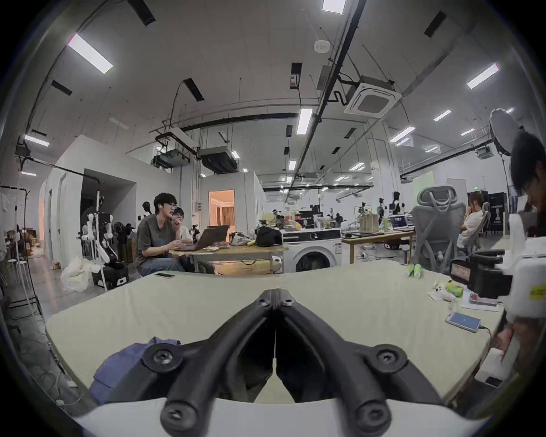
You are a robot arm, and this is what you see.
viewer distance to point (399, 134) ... 3.63 m.
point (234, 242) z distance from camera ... 1.55 m.
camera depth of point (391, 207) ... 3.58 m.
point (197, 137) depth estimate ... 5.37 m.
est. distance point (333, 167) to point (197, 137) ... 7.11 m.
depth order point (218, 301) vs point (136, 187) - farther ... Point (136, 187).
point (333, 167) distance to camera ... 8.50 m.
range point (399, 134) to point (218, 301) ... 5.99 m.
